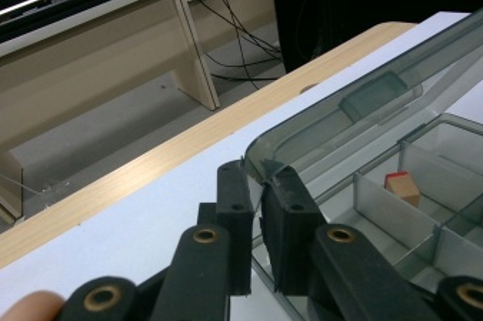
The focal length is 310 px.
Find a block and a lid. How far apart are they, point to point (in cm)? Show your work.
Block: pixel (402, 189), depth ~ 20.6 cm
Lid: pixel (385, 87), depth ~ 11.2 cm
Difference in the image plane ~ 7.4 cm
Depth difference = 20.6 - 11.2 = 9.4 cm
Total distance = sqrt(difference in the image plane**2 + depth difference**2) = sqrt(7.4**2 + 9.4**2) = 12.0 cm
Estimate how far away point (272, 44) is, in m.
2.169
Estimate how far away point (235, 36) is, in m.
1.713
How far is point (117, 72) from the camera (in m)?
1.508
